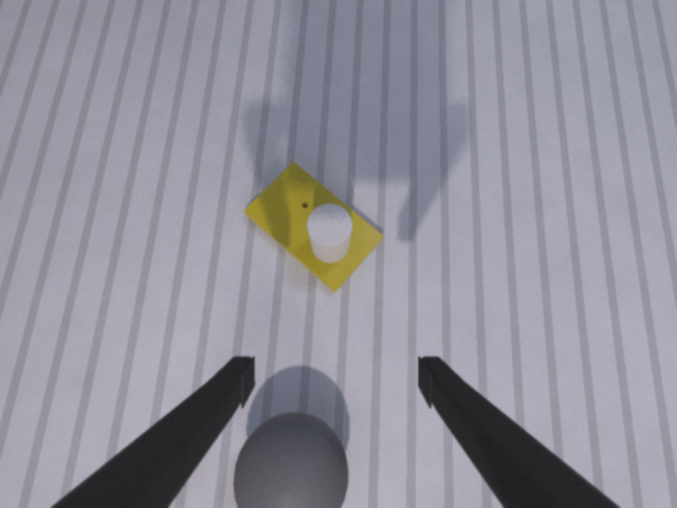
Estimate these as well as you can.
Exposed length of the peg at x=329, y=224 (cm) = 4.7 cm
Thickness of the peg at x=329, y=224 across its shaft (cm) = 2.8 cm
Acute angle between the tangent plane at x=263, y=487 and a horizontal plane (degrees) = 22°
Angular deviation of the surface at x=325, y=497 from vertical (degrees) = 52°
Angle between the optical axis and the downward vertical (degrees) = 14°
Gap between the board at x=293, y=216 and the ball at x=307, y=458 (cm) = 8.3 cm
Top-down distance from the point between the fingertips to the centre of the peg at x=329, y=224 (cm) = 8.3 cm
